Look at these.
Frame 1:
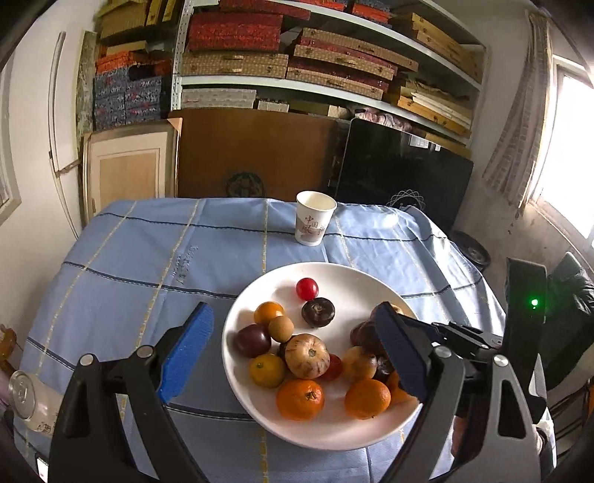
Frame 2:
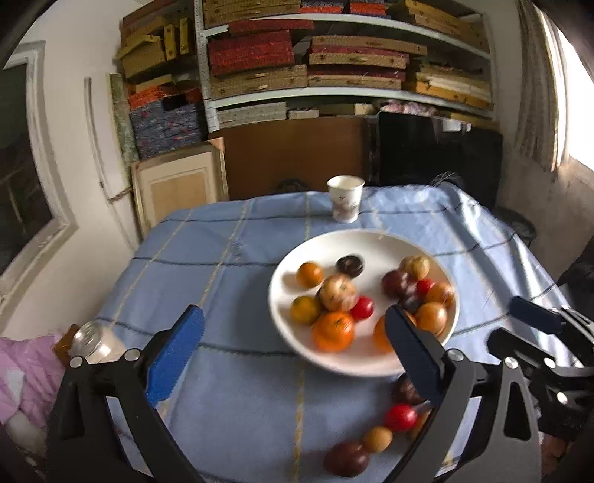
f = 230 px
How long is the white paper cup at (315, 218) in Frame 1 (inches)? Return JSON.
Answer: {"value_in": 4.0}
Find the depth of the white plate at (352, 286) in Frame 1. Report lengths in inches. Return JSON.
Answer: {"value_in": 13.1}
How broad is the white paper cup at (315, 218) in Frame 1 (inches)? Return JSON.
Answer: {"value_in": 2.4}
